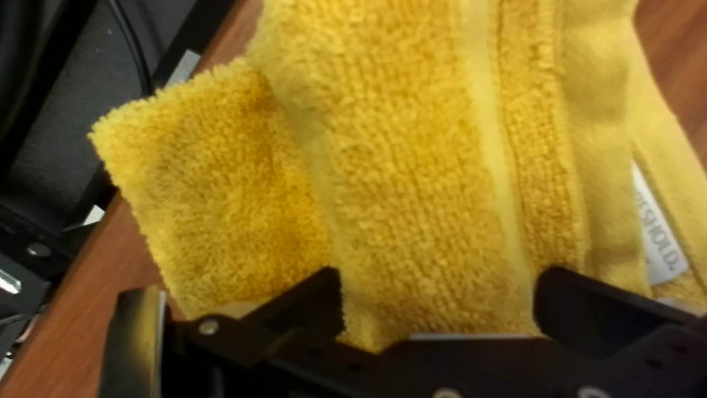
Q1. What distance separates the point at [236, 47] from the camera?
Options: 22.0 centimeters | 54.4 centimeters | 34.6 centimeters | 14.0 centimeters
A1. 14.0 centimeters

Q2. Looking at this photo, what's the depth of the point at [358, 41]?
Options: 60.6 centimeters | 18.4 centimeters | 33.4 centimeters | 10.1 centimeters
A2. 10.1 centimeters

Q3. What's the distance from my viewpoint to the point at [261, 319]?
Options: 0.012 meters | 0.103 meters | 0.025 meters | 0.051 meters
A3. 0.103 meters

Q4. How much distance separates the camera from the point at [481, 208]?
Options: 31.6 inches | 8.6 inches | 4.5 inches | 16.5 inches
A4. 4.5 inches

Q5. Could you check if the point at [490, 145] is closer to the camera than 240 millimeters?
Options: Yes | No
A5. Yes

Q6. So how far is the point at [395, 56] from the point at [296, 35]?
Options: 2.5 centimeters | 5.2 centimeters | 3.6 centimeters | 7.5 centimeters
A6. 2.5 centimeters

